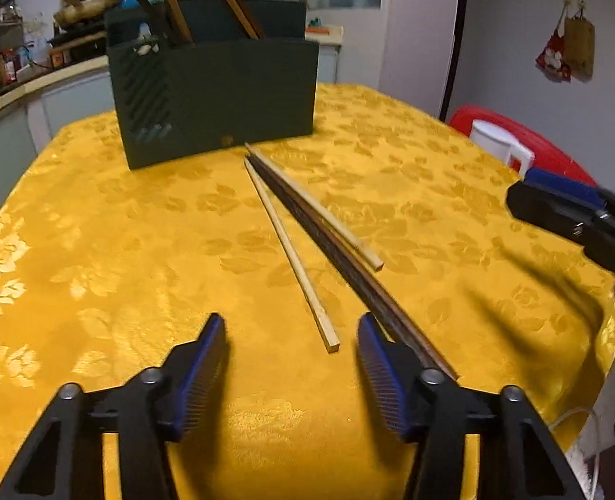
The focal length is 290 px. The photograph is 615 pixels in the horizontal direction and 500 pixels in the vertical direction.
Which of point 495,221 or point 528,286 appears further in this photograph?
point 495,221

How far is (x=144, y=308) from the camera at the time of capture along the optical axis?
138 mm

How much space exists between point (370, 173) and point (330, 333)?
178 mm

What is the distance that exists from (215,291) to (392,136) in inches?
12.10

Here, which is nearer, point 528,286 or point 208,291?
point 208,291

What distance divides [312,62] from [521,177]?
319mm

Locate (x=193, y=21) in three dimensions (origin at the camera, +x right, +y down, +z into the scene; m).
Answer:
(-0.108, -0.226, 0.208)

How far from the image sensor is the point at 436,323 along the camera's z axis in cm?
14.7

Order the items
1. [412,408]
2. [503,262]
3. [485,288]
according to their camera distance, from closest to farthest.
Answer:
1. [412,408]
2. [485,288]
3. [503,262]

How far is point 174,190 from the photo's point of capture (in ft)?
0.729

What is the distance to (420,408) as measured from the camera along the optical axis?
0.067 m

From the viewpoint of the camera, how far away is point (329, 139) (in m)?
0.319

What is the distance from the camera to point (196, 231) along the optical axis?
186 mm

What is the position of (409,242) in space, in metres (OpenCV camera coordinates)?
(0.071, -0.005, 0.196)

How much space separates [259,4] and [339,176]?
0.208 meters

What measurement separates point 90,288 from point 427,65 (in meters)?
1.081

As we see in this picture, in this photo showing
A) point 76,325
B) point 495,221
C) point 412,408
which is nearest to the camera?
point 412,408

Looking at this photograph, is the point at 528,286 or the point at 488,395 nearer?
the point at 488,395

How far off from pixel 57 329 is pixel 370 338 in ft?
0.540

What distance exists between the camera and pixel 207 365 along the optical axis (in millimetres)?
90

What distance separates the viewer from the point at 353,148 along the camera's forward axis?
1.005 ft

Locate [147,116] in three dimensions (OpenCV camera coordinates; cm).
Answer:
(-14.6, -12.4, 22.0)

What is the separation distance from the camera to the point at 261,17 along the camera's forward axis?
23.6 cm
